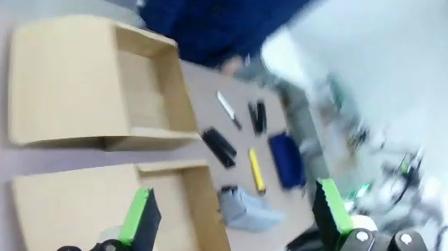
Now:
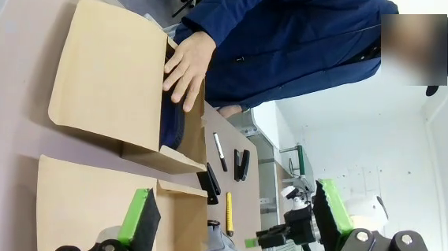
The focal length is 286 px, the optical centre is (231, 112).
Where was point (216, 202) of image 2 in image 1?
[233, 163]
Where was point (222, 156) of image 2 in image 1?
[232, 115]
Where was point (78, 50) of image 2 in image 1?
[25, 72]
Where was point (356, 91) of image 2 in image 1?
[374, 8]
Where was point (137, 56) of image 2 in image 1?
[84, 53]
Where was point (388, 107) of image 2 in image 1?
[410, 15]
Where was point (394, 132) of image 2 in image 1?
[424, 39]
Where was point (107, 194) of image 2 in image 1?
[85, 193]
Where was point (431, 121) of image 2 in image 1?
out of view
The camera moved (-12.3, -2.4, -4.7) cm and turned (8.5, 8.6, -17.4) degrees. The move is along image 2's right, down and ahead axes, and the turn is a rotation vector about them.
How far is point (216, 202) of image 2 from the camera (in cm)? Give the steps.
Match in image 1: (233, 163)
Lens distortion: small
Without the rotation = (233, 163) rotated by (-8.5, -8.6, 17.4) degrees = (167, 200)
Disparity in x = 167 - 216 = -49 px
Pixels from centre = 167 - 231 = -64 px
Depth = (focal length * move right - pixels from centre * move ahead) / disparity = (286 * (-12.3) - (-64) * (-4.7)) / (-49) = (-3517.8 - 300.8) / (-49) = -3818.6 / (-49) = 77.9 cm
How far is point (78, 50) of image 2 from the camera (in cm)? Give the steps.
Match in image 1: (25, 72)
Lens distortion: too large to triangulate
Depth ≈ 37.4 cm
